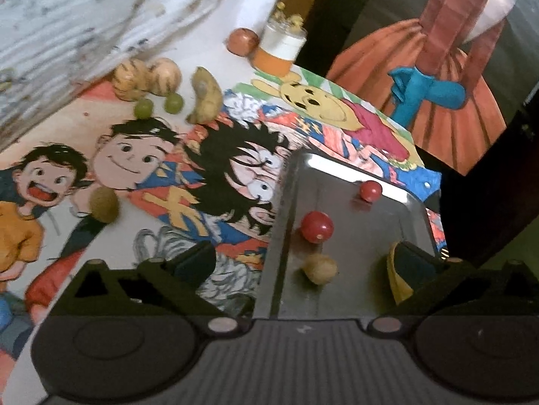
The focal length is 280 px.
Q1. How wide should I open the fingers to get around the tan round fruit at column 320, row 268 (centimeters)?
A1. 2.7 cm

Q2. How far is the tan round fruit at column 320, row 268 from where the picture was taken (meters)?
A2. 0.214 m

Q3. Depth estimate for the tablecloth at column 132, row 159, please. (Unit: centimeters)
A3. 23.2 cm

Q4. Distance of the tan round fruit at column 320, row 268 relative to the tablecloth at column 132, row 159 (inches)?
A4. 7.8 in

